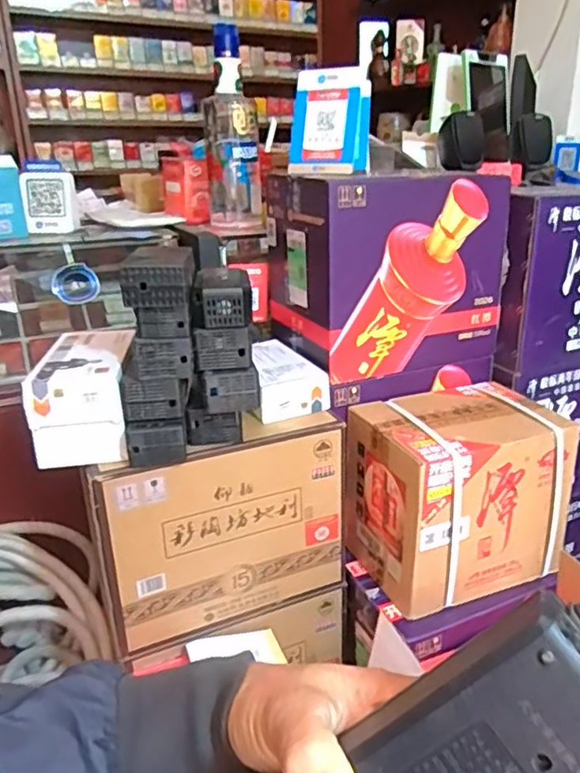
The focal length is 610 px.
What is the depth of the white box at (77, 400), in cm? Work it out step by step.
Opposite edges: (77, 332), (77, 467)
Real size ≈ 20.4 cm
Size in the image = 467 − 332 = 135 px
Distance = focal length × real size / size in the image = 610 × 20.4 / 135 = 92.2 cm
